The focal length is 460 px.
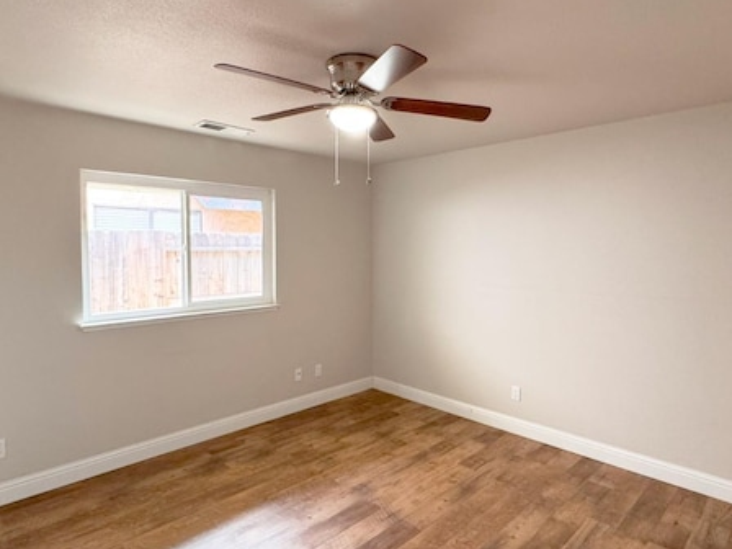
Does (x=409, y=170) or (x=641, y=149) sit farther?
(x=409, y=170)

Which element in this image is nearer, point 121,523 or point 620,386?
point 121,523

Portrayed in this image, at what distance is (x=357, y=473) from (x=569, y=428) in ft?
5.43

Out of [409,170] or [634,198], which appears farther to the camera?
[409,170]

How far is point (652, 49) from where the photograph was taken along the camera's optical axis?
2.05 m

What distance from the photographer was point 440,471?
10.2 feet

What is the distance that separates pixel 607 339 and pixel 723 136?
1.41 meters

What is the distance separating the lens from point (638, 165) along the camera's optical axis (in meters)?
3.09

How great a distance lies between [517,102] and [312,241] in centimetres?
218

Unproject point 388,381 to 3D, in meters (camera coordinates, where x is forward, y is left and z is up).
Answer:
(4.75, -0.22, -1.13)

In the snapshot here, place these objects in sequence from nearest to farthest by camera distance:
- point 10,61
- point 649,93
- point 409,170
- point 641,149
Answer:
point 10,61 → point 649,93 → point 641,149 → point 409,170

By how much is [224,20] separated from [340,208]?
2787 mm

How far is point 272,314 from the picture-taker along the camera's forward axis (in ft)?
13.1

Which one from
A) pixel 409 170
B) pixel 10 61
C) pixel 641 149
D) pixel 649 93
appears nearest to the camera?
pixel 10 61

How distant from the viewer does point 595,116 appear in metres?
3.05

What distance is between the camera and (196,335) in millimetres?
3506

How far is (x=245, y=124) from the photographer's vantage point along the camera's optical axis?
10.5ft

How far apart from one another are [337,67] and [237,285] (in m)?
2.26

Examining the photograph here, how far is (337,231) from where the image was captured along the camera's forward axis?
14.7 ft

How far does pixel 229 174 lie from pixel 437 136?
165cm

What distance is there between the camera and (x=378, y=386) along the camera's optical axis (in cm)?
485

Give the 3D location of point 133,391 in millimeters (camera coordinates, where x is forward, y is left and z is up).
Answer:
(3157, 1657, -833)

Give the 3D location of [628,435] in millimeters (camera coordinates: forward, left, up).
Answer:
(3156, -1802, -1115)
